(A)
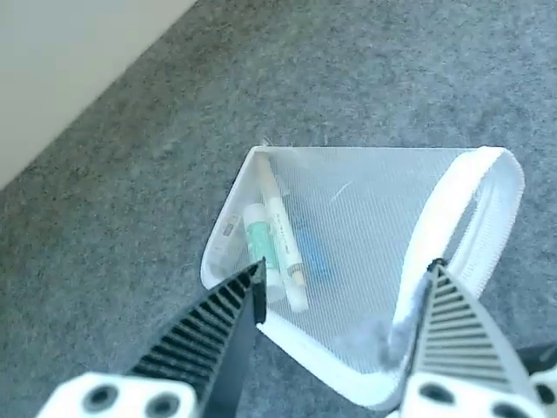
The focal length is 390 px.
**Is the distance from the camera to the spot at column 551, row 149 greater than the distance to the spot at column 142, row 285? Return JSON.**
{"value": false}

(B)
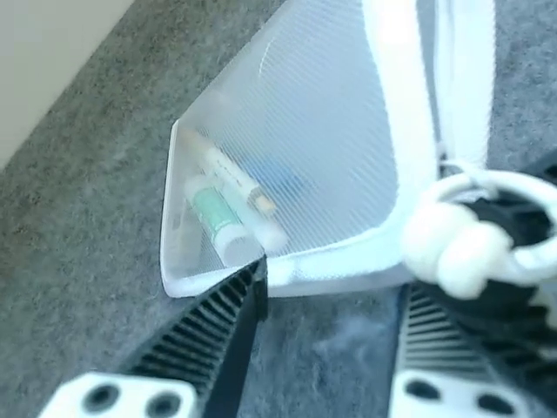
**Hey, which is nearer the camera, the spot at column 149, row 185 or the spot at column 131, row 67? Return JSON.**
{"value": "spot at column 149, row 185"}

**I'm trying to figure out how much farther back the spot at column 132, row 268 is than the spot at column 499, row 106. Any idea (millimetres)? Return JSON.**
{"value_mm": 53}

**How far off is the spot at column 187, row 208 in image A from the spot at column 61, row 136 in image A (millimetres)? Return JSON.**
{"value_mm": 183}

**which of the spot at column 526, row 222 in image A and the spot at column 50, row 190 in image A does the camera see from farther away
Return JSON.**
{"value": "spot at column 50, row 190 in image A"}

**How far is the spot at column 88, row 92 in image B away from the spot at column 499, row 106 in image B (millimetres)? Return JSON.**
{"value_mm": 332}

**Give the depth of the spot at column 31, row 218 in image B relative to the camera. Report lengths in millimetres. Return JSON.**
{"value_mm": 333}

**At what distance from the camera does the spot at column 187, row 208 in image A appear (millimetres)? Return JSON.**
{"value_mm": 353}

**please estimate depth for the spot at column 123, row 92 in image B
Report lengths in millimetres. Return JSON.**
{"value_mm": 346}

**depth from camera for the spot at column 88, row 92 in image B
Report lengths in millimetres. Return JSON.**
{"value_mm": 363}

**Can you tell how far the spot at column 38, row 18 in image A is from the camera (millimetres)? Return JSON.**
{"value_mm": 380}

